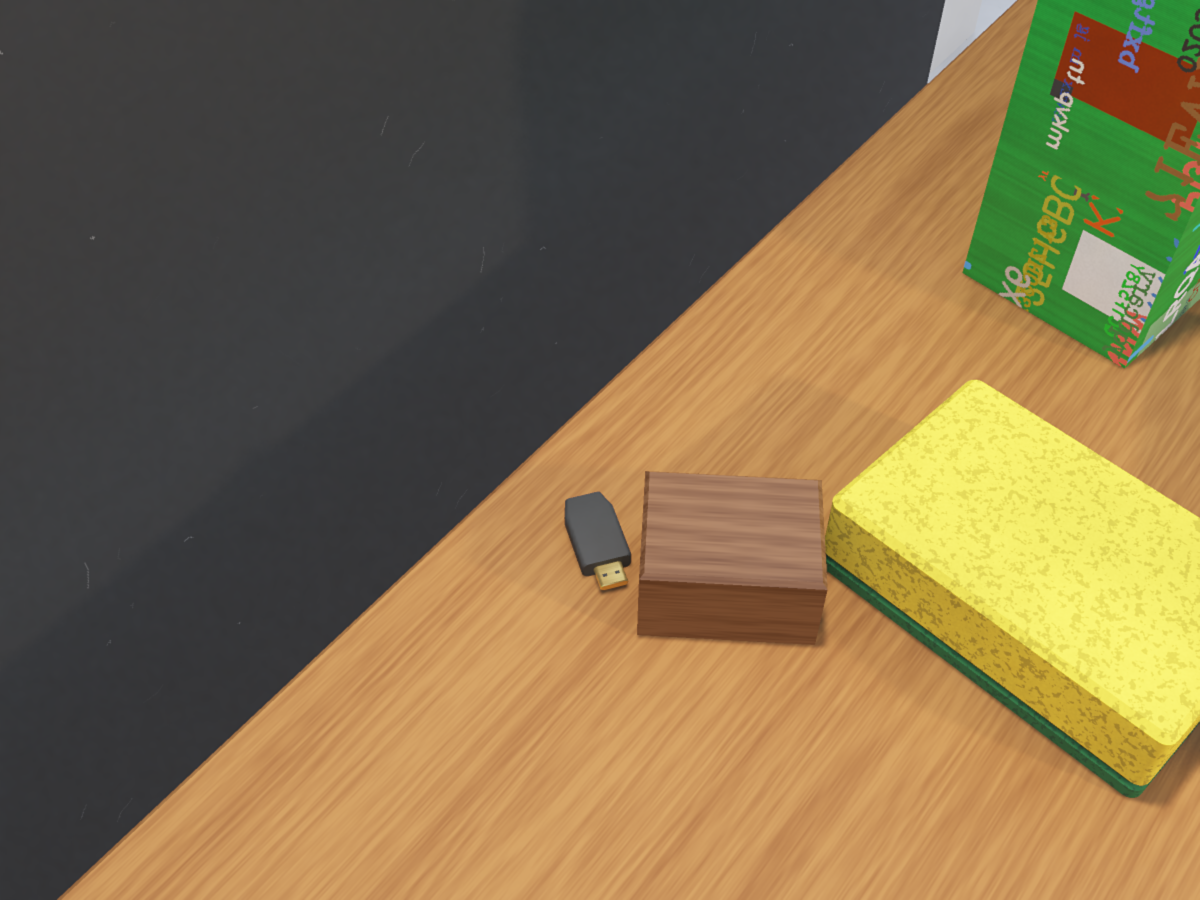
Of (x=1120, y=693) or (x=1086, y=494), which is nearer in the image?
(x=1120, y=693)

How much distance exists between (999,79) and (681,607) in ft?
0.98

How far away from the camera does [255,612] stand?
525 millimetres

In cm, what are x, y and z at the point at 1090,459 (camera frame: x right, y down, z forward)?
(13.5, 0.3, 36.6)

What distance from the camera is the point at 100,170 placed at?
36.1cm

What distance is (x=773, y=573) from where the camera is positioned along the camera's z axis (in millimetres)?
343

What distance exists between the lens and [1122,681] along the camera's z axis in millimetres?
321

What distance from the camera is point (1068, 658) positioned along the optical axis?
0.33 meters

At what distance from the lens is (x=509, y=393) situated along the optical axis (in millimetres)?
607

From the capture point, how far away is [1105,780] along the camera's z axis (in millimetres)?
336

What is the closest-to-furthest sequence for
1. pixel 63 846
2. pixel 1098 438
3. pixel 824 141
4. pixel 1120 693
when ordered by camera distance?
1. pixel 1120 693
2. pixel 1098 438
3. pixel 63 846
4. pixel 824 141

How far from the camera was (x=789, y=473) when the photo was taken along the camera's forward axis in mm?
403

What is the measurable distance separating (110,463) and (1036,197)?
0.30 metres

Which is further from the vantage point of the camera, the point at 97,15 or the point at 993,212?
the point at 993,212

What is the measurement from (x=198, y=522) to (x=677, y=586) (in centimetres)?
20.4

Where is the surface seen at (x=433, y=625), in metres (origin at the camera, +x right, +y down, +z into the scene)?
(-0.046, 0.049, 0.368)

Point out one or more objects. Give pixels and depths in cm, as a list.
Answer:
- plug (597, 539): 37.9 cm
- sponge (1034, 578): 34.0 cm
